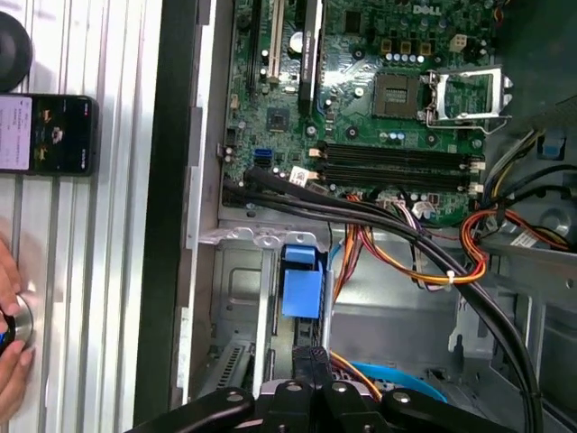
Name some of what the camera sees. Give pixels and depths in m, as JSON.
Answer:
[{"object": "phone", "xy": [45, 136], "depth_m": 0.350}]

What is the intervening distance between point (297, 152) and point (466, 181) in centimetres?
15.9

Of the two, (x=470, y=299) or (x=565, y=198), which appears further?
(x=565, y=198)

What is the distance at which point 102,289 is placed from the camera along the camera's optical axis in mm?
365

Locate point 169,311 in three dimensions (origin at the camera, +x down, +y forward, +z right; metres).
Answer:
(0.048, 0.186, -0.063)

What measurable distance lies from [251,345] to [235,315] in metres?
0.033

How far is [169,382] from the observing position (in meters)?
0.188

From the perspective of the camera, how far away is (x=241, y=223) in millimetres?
349

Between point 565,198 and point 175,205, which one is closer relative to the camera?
point 175,205

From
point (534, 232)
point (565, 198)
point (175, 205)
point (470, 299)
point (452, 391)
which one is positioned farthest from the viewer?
point (565, 198)

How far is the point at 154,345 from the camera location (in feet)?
0.611

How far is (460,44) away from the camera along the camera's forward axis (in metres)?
0.323

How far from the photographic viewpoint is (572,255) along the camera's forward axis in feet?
0.695

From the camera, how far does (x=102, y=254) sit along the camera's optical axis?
0.364m

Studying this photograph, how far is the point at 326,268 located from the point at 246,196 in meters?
0.108

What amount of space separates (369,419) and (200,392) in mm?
189

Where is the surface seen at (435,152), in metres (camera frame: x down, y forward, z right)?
(-0.063, 0.331, 0.137)

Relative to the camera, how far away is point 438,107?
329 millimetres
